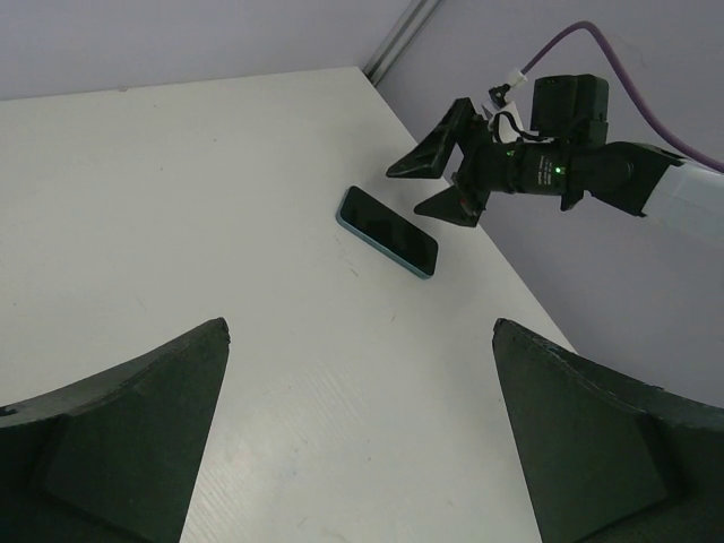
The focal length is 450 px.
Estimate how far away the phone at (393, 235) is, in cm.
59.2
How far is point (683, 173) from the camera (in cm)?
37.8
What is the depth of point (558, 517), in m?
0.102
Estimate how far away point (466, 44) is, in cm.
67.0
